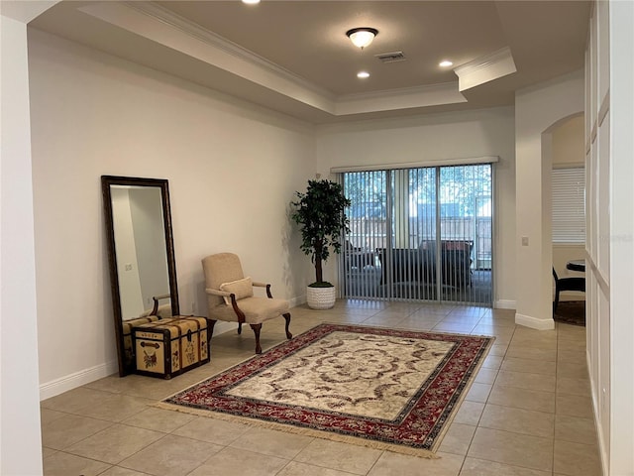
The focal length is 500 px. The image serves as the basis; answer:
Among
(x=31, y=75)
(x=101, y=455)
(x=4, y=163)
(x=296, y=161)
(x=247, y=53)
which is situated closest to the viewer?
(x=4, y=163)

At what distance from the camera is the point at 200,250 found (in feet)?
19.1

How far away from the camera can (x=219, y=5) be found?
13.9ft

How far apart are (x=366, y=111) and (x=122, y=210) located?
4.13 m

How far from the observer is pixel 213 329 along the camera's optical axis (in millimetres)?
5914

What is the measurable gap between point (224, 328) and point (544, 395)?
3718 mm

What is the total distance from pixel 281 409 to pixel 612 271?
2444 millimetres

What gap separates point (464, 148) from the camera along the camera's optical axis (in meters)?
7.55

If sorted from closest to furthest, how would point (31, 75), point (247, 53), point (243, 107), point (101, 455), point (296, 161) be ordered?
point (101, 455), point (31, 75), point (247, 53), point (243, 107), point (296, 161)

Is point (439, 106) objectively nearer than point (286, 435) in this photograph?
No

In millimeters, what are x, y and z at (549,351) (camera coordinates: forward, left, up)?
(5062, -2332, -1139)

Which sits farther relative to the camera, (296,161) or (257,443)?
(296,161)

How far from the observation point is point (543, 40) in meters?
4.34

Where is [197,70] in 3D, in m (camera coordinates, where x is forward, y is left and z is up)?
(5.22, 1.24, 1.73)

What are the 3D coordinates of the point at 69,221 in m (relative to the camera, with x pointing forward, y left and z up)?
(4.26, 2.09, 0.14)

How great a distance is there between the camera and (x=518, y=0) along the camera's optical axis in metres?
3.54

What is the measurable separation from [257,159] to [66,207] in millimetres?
3052

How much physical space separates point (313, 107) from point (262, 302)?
3070 mm

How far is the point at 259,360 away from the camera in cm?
496

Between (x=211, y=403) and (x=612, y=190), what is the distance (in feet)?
10.0

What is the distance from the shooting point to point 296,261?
7.90 metres

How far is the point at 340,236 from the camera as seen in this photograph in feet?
28.0

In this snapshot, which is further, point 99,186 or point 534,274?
point 534,274
